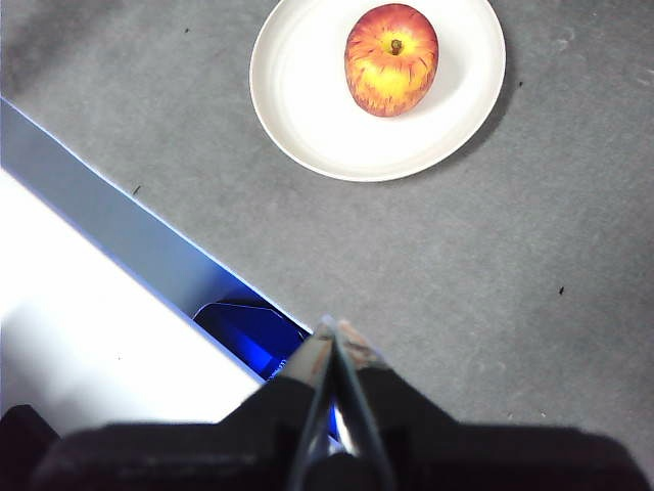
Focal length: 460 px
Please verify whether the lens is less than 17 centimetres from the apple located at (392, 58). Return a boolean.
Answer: False
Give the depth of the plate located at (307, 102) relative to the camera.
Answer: 39.1 centimetres.
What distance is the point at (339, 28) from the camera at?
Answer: 40.4 centimetres.
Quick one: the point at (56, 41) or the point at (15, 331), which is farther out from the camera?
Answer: The point at (56, 41).
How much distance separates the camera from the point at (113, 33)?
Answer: 44.7 centimetres.
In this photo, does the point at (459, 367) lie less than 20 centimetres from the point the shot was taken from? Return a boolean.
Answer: False
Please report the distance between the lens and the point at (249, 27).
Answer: 42.5 centimetres.
